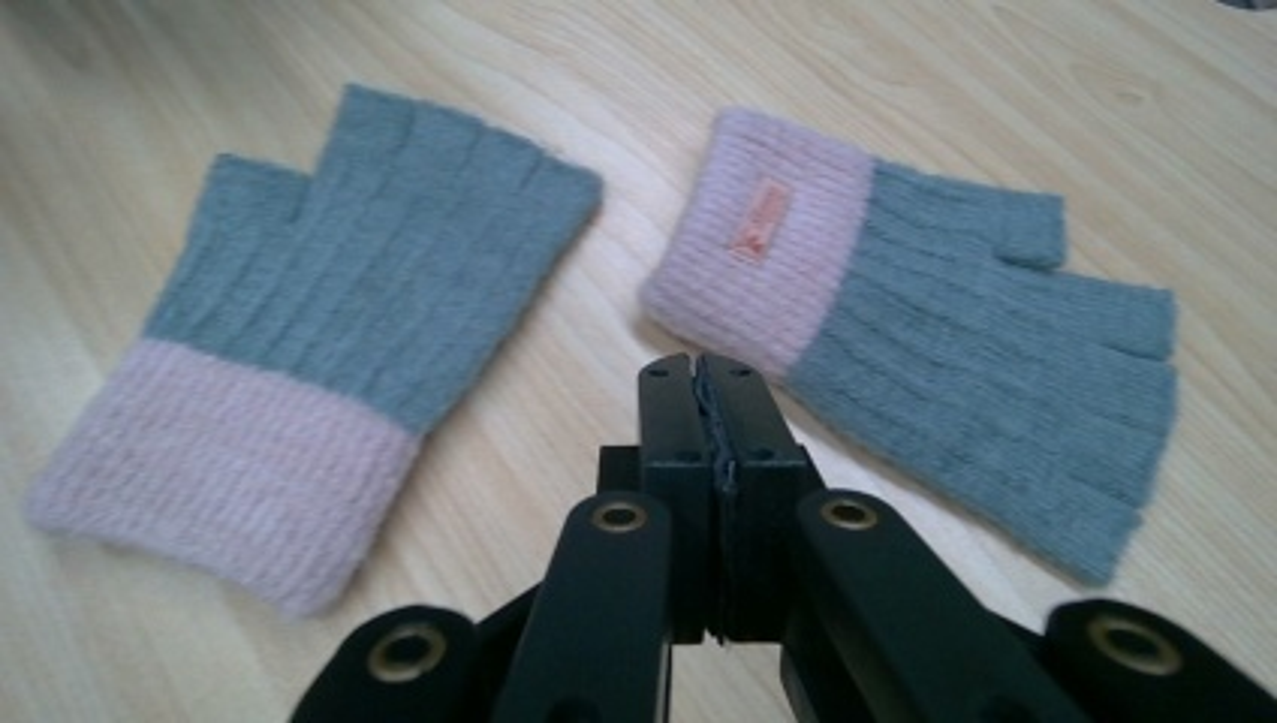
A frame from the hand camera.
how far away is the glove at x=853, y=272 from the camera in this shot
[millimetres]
It's roughly 189 millimetres from the lens.
